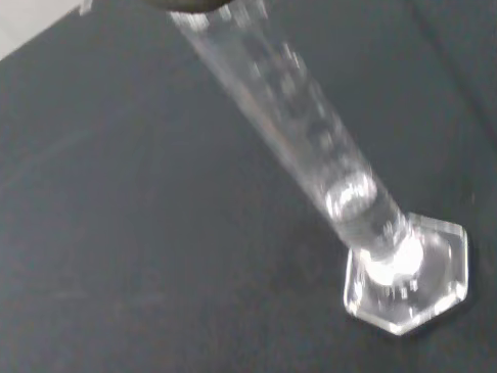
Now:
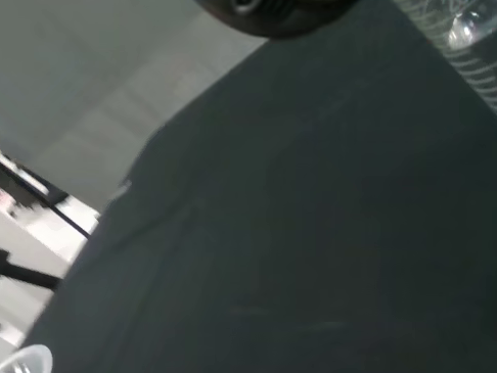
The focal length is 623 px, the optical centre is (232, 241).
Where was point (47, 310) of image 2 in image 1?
out of view
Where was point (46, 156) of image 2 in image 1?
out of view
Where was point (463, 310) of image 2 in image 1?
[254, 277]
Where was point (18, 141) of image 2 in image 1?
out of view
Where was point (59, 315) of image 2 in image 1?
out of view
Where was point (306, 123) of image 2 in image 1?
[102, 118]
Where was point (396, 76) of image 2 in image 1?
[181, 80]
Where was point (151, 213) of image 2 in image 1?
out of view
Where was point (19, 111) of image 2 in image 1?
out of view
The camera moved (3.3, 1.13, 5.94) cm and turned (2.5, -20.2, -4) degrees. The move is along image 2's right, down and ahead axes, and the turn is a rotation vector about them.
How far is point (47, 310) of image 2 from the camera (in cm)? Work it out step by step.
In image 1: out of view, so can't triangulate
Estimated depth: about 71.2 cm
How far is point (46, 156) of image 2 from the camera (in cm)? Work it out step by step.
In image 1: out of view, so can't triangulate
Estimated depth: about 205.1 cm
